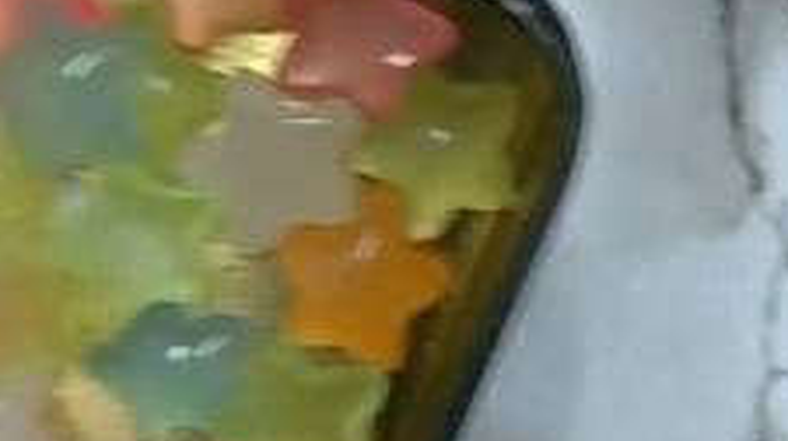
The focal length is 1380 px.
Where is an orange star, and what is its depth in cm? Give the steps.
Location: (358, 281)
Edges: (311, 225), (404, 344)
Span in the image = √((404 - 311)² + (344 - 225)²) = 151 px
Physical span ≈ 1.9 cm
Depth = focal length · physical span / span in the image = 1380 · 1.9 / 151 = 17.4 cm
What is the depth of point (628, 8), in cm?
16.8
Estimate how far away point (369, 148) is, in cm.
16.2
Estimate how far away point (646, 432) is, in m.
0.182
